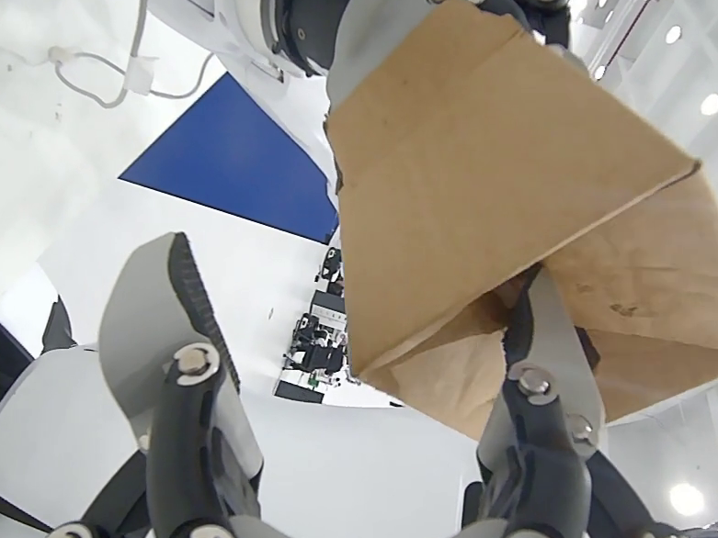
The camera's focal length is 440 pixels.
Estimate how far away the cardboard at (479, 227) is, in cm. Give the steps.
Actual span ≈ 8.4 cm
Endpoints: (346, 273), (688, 155)
Span in pixels = √((688 − 346)² + (273 − 155)²) = 362 px
Distance from the camera = focal length × actual span / span in pixels = 440 × 8.4 / 362 = 10.2 cm
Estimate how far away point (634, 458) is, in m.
4.485
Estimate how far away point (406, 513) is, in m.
0.376
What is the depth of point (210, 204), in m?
1.244
